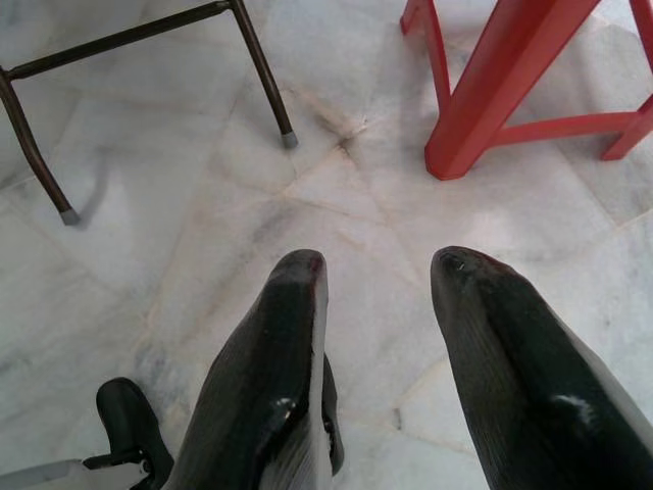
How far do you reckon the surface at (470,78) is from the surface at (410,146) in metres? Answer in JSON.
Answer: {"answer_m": 0.211}
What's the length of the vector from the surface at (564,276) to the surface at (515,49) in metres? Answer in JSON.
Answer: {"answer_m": 0.400}
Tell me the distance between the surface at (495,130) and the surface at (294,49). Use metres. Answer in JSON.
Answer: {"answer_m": 0.424}
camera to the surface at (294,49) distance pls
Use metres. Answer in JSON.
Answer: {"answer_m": 0.786}
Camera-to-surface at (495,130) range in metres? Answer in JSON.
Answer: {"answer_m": 0.571}
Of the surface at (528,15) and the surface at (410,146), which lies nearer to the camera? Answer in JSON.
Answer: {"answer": "surface at (528,15)"}
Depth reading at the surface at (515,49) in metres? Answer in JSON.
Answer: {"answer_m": 0.439}
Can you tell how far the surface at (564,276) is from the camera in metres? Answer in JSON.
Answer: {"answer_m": 0.678}
